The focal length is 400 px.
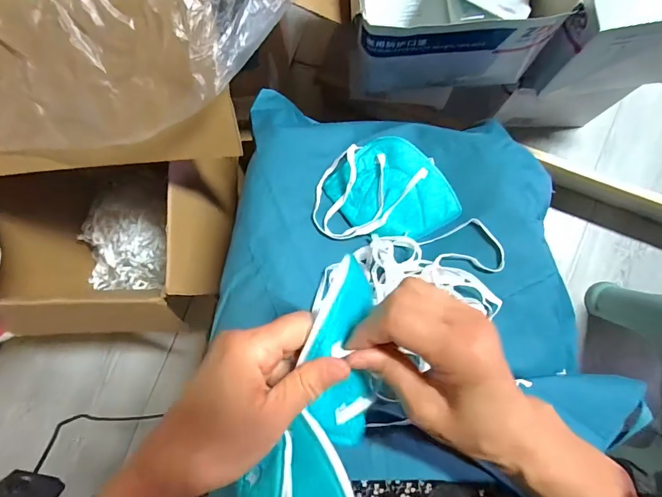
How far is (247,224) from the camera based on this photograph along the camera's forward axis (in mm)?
432

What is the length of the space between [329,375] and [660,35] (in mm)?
546

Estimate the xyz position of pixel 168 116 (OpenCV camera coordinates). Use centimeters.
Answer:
(-18.9, -15.4, 46.0)

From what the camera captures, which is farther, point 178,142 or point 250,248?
point 178,142

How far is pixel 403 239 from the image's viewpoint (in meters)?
0.41

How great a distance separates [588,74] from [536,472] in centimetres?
53.4

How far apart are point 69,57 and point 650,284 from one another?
109.7 centimetres

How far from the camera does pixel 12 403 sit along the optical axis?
935 mm

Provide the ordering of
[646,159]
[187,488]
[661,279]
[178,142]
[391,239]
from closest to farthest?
[187,488] → [391,239] → [178,142] → [646,159] → [661,279]

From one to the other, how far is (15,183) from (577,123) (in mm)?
1013

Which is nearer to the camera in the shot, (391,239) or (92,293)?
(391,239)

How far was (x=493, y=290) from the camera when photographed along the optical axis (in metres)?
0.39

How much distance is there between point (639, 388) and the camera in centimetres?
37.2

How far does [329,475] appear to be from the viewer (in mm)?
218

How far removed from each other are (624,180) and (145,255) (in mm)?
927

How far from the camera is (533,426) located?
0.24 metres

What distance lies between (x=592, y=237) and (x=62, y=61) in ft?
3.21

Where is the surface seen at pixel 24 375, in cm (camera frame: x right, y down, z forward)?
(-72.7, 30.2, 94.1)

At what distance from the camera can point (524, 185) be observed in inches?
16.51

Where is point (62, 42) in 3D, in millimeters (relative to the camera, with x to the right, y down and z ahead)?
(-299, -229, 441)

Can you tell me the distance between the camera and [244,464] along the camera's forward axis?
22.0cm

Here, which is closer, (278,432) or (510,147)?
(278,432)

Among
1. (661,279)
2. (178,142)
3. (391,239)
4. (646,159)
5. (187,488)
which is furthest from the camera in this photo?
(661,279)
